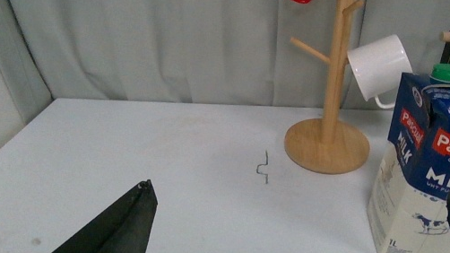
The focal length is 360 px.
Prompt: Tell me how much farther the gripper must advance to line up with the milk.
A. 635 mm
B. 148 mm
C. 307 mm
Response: B

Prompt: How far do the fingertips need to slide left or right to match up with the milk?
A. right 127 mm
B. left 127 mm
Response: A

